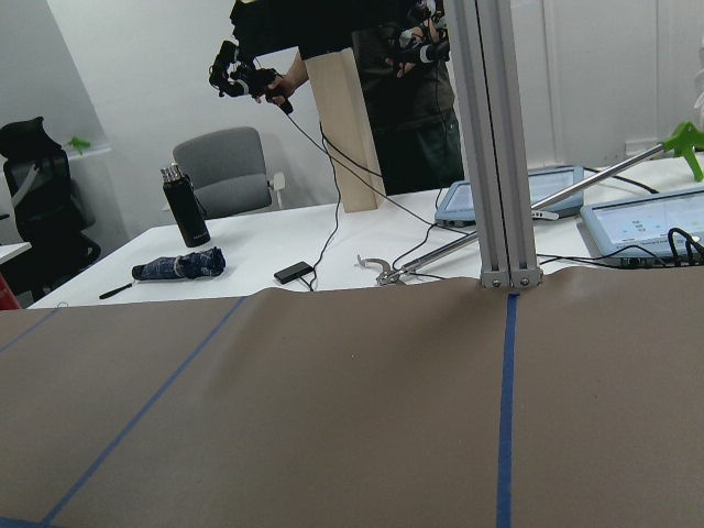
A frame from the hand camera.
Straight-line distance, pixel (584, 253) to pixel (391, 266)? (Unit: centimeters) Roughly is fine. 30 centimeters
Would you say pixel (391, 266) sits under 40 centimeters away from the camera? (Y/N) N
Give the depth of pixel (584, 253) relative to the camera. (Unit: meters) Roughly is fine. 0.72 meters
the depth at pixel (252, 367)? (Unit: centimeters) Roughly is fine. 50 centimeters
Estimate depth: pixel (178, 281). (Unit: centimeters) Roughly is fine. 96 centimeters
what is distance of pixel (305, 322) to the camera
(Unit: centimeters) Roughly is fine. 53 centimeters
